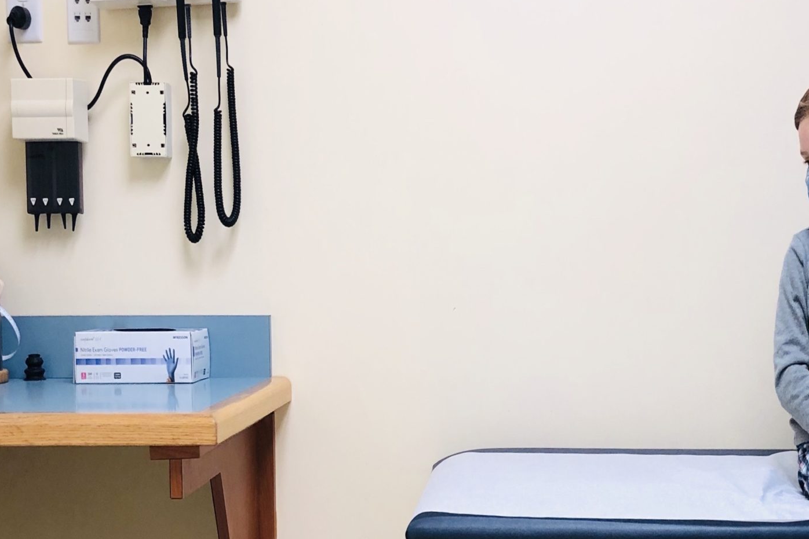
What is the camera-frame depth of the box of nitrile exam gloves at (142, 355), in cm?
185.5
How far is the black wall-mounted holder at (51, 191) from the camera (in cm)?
197.1
